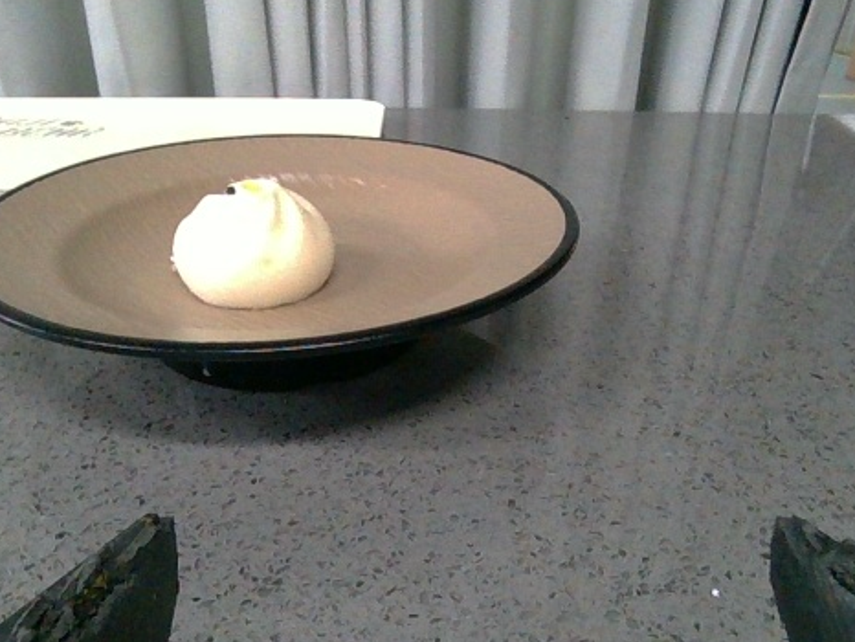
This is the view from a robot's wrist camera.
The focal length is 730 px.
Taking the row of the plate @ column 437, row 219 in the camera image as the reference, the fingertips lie below it.
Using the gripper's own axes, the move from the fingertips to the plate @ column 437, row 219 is 0.8 cm right, 3.3 cm down and 23.8 cm forward.
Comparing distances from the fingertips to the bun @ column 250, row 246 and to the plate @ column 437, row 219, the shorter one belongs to the bun.
